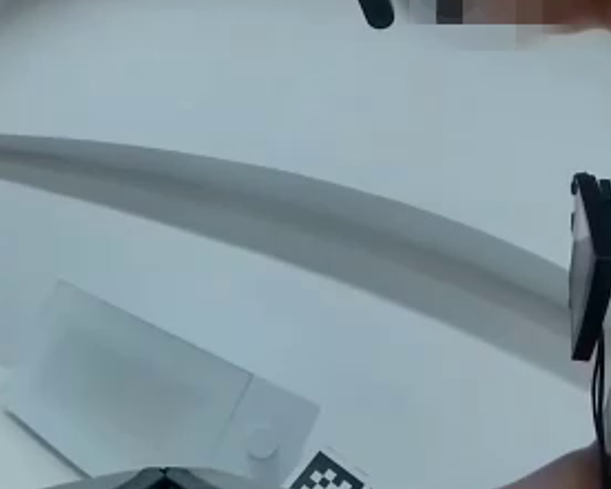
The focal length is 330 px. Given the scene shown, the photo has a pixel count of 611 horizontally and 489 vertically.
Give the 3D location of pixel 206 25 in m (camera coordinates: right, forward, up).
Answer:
(-0.307, 1.188, 0.859)

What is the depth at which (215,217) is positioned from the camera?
0.98m

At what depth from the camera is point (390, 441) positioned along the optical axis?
0.72 meters

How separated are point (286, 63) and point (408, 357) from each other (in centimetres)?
89.4

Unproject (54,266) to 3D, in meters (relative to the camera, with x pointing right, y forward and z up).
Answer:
(-0.839, 0.920, -0.050)

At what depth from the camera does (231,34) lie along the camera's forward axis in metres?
1.14

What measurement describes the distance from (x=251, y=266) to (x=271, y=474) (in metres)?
0.60

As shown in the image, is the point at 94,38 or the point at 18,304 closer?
the point at 18,304

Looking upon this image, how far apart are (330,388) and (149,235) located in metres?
0.68

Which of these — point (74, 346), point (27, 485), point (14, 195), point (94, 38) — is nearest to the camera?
point (27, 485)

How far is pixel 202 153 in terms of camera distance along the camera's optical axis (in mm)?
885

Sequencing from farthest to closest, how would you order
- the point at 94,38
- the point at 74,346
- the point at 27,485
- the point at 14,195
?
the point at 94,38 > the point at 14,195 > the point at 74,346 > the point at 27,485

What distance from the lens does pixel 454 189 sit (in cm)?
82.0

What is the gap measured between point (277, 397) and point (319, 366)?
40.8cm

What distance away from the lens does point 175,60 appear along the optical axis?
1.10 meters

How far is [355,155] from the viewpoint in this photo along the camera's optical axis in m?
0.86

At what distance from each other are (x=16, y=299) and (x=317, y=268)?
3.390ft

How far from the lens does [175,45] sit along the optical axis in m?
1.15

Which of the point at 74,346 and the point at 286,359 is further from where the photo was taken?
the point at 286,359

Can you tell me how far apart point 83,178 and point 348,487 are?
4.241ft

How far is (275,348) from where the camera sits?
810 mm

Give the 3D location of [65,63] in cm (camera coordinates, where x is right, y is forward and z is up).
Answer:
(-100.4, 121.9, 91.4)

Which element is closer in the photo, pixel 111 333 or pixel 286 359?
pixel 111 333
